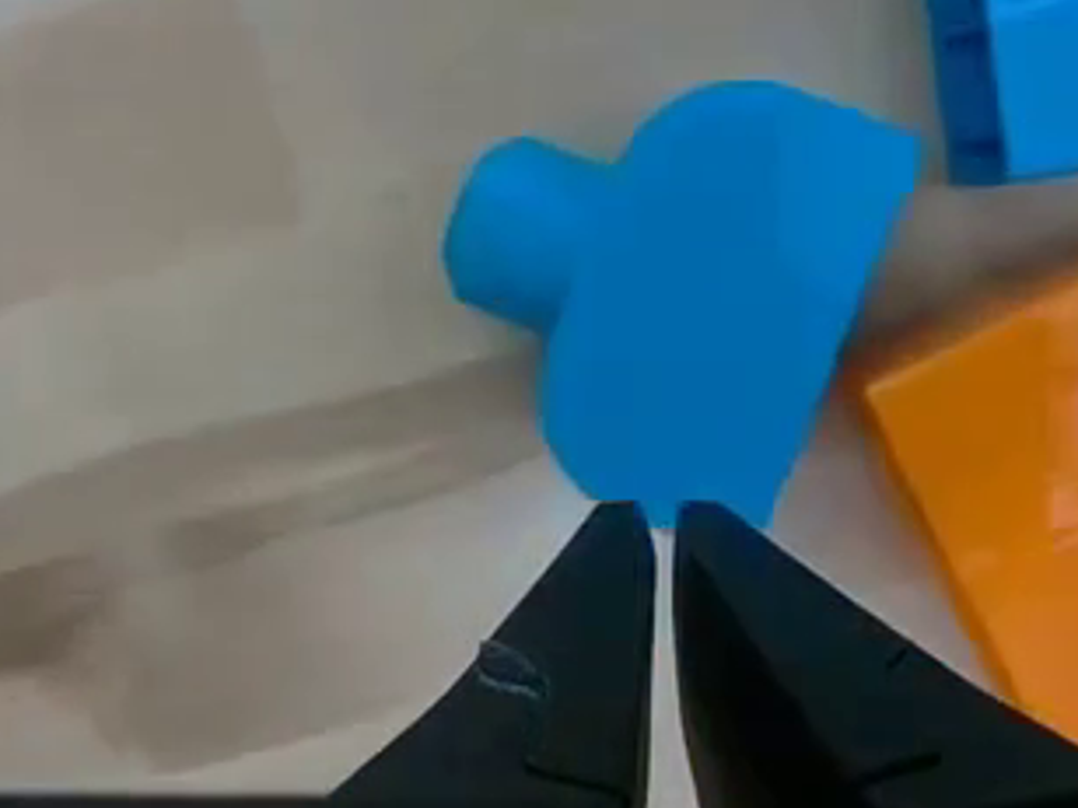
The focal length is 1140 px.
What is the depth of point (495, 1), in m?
0.183
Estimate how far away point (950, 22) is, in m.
0.173
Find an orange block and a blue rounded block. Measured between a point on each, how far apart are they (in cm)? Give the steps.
Orange block: at (1034, 404), depth: about 15.6 cm
Blue rounded block: at (684, 264), depth: about 15.6 cm
Difference in the image plane: about 5.2 cm
Depth difference = 15.6 - 15.6 = 0.0 cm
Total distance = sqrt(difference in the image plane^2 + depth difference^2) = sqrt(5.2^2 + 0.0^2) = 5.2 cm
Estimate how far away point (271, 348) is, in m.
0.194
